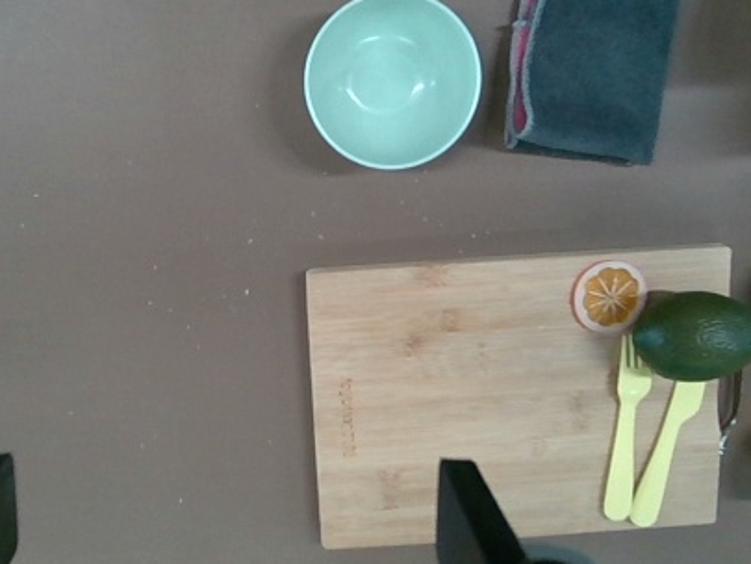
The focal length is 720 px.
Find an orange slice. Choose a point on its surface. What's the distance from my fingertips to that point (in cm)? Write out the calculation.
Where the fingertips would meet: pixel (233, 476), depth ~ 16.4 cm
Orange slice: pixel (612, 290), depth ~ 55.1 cm
Forward = object depth - fingertip depth = 55.1 - 16.4 = 38.7 cm
Right of the fingertips ~ 26.7 cm
Down from the fingertips ~ -0.2 cm
Straight-line distance = sqrt(forward**2 + right**2 + down**2) = sqrt(38.7**2 + 26.7**2 + (-0.2)**2) = 47.0 cm
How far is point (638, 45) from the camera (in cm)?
52.0
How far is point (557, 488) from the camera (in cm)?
58.5
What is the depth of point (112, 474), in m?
0.598
